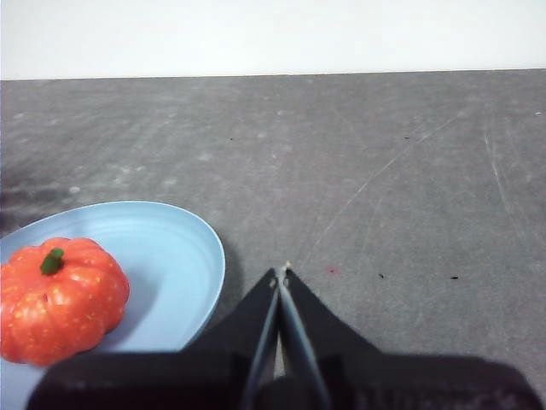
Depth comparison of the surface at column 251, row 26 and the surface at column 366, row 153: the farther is the surface at column 251, row 26.
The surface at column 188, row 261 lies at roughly 30.4 centimetres from the camera.
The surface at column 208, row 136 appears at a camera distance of 51.1 centimetres.
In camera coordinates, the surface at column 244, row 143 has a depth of 48.8 centimetres.
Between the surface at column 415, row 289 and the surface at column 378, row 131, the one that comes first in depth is the surface at column 415, row 289.
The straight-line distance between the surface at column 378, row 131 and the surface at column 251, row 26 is 34.0 centimetres.
